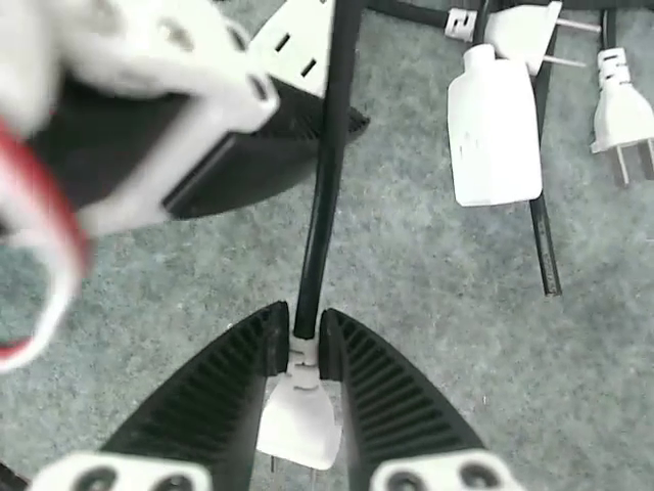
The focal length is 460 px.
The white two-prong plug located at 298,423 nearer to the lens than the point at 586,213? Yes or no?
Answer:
yes
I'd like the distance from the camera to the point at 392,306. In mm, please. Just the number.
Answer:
203
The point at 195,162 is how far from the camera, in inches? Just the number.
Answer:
3.8
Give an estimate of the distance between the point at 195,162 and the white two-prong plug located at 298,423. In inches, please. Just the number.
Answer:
3.1
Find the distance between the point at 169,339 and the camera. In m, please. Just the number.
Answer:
0.205
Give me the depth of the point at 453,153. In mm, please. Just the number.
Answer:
182
